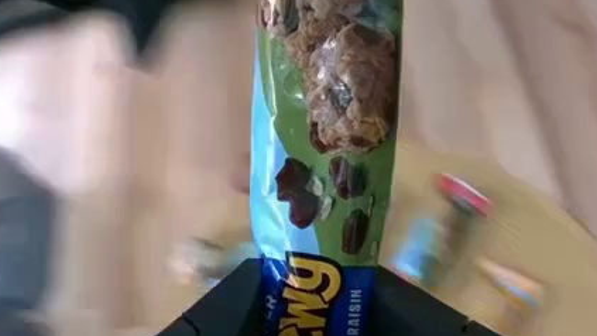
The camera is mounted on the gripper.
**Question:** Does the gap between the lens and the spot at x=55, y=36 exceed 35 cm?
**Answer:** yes

